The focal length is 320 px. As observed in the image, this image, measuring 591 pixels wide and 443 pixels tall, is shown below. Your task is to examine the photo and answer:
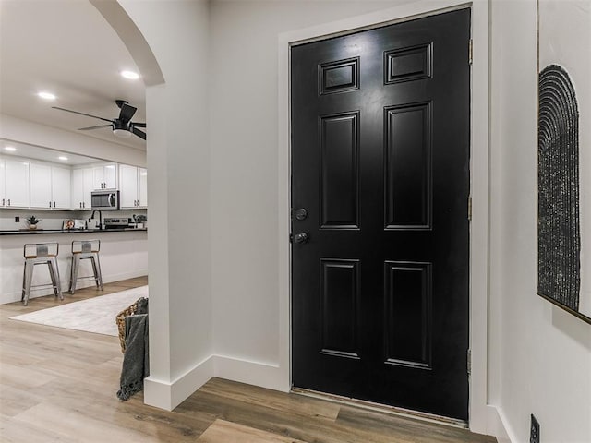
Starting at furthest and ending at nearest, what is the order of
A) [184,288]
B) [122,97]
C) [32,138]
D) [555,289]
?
1. [32,138]
2. [122,97]
3. [184,288]
4. [555,289]

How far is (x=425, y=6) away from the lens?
63.1 inches

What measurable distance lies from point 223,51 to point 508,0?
1561 millimetres

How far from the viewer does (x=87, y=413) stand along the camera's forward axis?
1711 mm

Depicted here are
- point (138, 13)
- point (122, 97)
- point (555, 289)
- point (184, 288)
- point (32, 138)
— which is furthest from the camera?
point (32, 138)

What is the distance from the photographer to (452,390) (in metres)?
1.60

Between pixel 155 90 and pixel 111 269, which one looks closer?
pixel 155 90

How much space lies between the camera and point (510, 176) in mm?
1378

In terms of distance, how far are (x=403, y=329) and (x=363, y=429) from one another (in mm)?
529

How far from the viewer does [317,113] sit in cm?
184

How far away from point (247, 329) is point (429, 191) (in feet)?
4.51

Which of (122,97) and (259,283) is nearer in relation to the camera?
(259,283)

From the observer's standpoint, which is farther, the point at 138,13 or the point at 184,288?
the point at 184,288

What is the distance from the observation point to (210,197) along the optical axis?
211 centimetres

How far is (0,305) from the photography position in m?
4.12

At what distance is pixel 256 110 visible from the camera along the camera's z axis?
6.48 feet

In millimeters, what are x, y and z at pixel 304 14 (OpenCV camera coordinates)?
(52, -1221, 1862)

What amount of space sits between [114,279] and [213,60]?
198 inches

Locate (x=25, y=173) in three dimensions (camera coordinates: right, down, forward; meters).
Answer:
(-5.53, -0.97, 6.48)

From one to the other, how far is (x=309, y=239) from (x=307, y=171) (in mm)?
404

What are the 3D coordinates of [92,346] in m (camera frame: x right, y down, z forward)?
(-1.73, 1.07, 2.70)

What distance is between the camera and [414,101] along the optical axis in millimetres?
1637

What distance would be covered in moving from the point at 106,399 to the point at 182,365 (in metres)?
0.49
